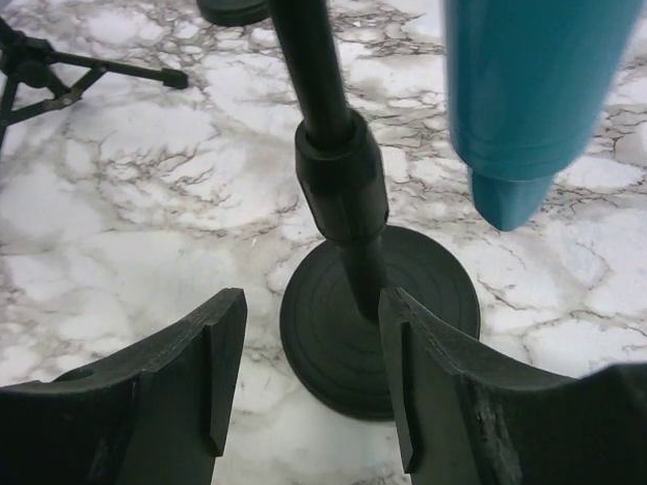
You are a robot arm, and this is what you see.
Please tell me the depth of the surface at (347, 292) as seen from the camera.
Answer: 22.6 cm.
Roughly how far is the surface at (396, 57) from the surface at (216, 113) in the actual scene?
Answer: 15.4 cm.
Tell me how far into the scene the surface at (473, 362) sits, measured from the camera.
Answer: 7.9 cm.
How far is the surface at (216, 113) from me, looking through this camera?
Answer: 33.9 cm.
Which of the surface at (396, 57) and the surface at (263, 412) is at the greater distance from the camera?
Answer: The surface at (396, 57).
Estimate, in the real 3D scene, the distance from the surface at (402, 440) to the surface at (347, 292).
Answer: 12.0 cm.
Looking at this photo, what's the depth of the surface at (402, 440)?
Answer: 11.0 cm.
